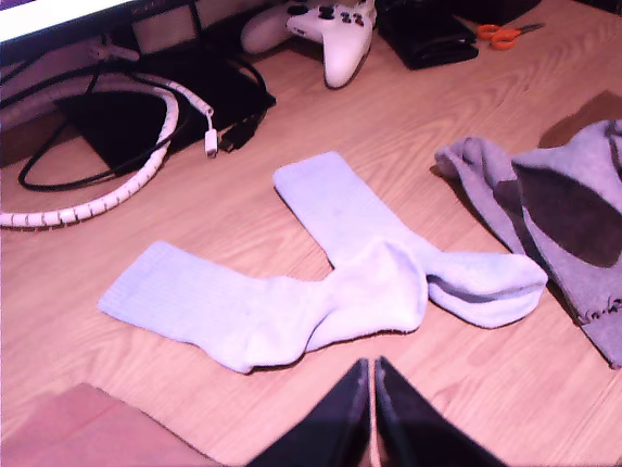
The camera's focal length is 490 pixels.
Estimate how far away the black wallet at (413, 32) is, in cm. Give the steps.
True size ≈ 9.3 cm
Opposite edges: (384, 38), (462, 24)
Apparent size = sqrt((462 - 384)^2 + (38 - 24)^2) = 79 px
Depth = focal length * true size / apparent size = 490 * 9.3 / 79 = 57.7 cm
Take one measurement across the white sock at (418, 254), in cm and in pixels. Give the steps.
True size ≈ 23.5 cm
Opposite edges: (273, 176), (527, 313)
Apparent size = sqrt((527 - 273)^2 + (313 - 176)^2) = 289 px
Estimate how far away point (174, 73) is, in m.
0.545
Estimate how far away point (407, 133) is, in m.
0.493
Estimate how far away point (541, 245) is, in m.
0.370
